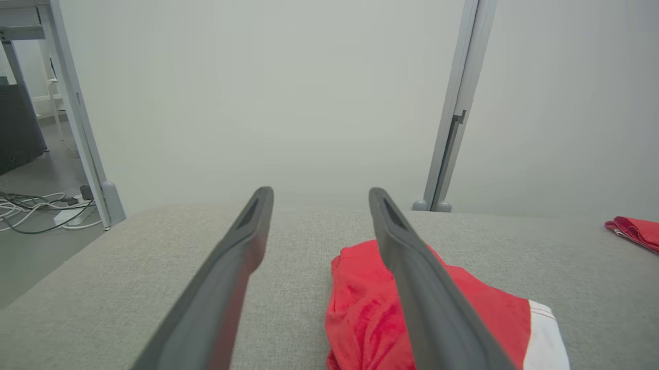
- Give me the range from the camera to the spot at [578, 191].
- Roughly 712 mm.
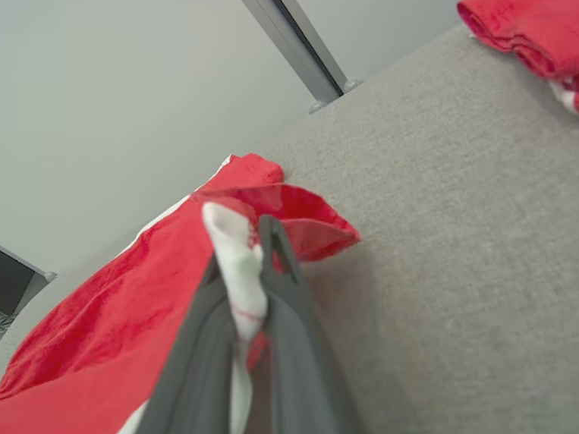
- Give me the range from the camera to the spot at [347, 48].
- Roughly 608 mm.
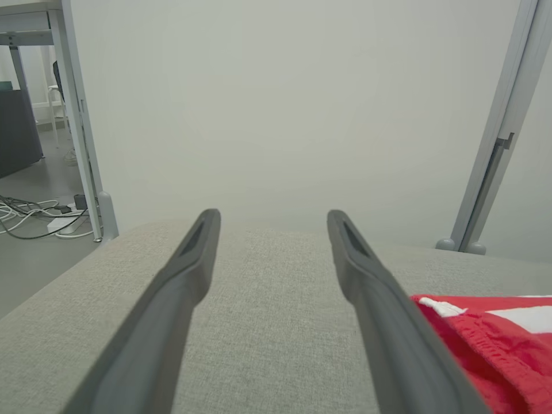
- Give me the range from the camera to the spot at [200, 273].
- Roughly 81 mm.
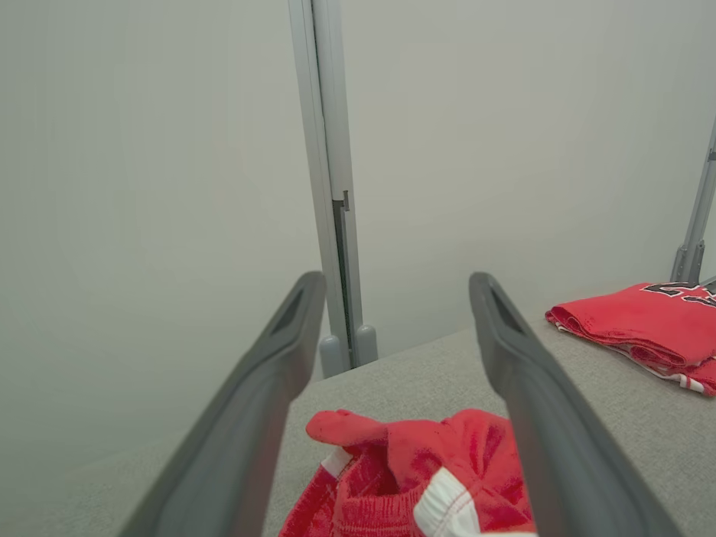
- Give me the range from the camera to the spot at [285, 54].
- Roughly 526 mm.
